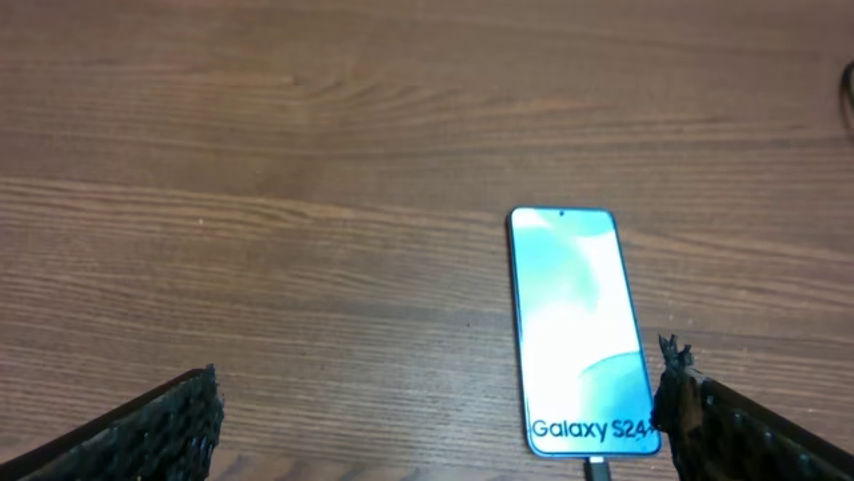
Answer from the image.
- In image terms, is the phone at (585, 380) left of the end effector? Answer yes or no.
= No
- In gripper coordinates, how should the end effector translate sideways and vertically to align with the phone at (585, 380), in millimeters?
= right by 93 and down by 114
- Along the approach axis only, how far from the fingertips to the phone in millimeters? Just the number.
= 123
